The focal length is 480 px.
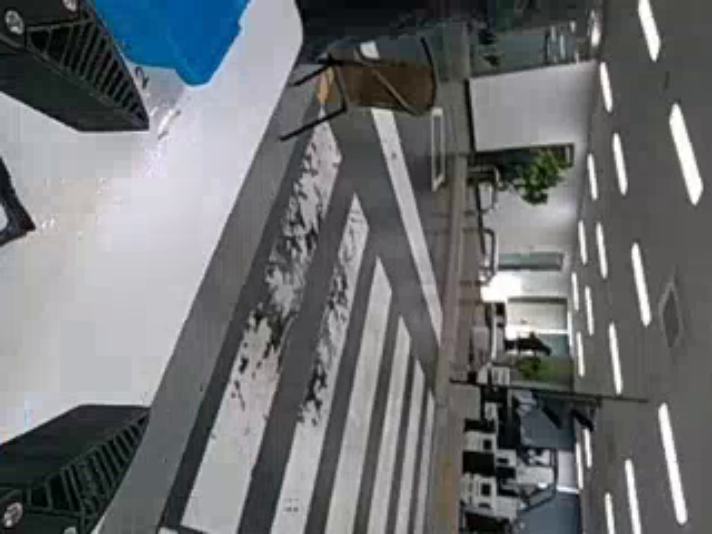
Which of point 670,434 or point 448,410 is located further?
point 448,410

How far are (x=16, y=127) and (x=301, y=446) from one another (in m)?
2.479

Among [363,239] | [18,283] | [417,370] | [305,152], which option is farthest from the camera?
[417,370]

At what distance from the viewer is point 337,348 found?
3.100 metres

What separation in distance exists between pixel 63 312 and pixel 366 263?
335.3 centimetres

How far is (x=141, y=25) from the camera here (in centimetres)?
38.5

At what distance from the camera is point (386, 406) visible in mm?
4237

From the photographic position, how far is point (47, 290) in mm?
357

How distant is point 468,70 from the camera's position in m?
10.224

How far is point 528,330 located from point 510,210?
9.482 ft

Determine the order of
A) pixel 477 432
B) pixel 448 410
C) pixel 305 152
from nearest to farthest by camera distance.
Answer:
pixel 305 152, pixel 448 410, pixel 477 432

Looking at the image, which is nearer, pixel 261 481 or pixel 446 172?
pixel 261 481

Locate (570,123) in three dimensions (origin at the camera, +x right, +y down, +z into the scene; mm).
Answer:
(4379, -2944, 10127)

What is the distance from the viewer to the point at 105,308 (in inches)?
16.20

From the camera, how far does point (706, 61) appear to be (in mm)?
4713

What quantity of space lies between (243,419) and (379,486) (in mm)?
2381

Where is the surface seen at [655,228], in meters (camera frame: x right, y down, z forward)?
(3.709, -0.485, 6.208)

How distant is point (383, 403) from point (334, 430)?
1144 millimetres

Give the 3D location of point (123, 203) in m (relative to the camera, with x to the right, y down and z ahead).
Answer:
(-0.214, -0.058, 0.430)

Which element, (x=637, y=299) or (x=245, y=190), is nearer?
(x=245, y=190)

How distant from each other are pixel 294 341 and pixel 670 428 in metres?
5.204

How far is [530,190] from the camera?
9574 millimetres

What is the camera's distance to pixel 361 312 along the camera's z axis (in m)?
3.578
